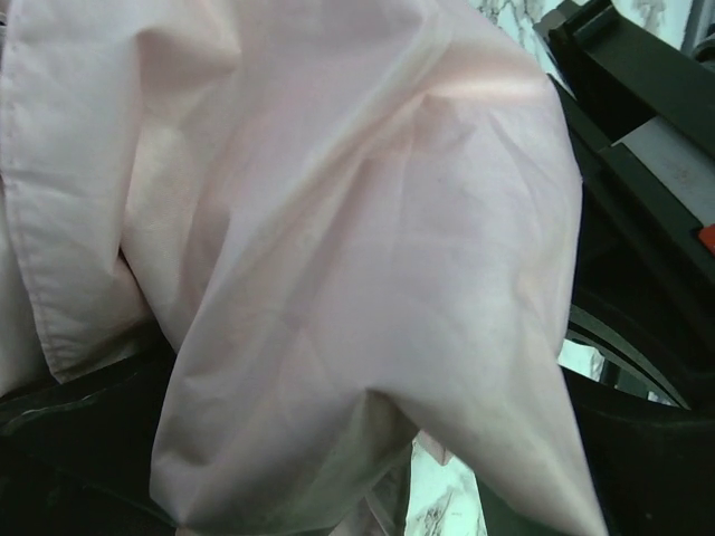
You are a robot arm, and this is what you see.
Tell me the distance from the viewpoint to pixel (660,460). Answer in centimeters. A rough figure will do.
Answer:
5 cm.
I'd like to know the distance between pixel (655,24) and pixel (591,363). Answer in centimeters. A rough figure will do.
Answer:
25 cm.
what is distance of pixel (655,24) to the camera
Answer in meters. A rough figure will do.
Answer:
0.31 m.
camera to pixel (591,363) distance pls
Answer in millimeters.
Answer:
282 mm.
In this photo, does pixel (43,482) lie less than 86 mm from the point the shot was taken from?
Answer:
Yes.
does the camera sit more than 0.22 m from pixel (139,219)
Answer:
No.
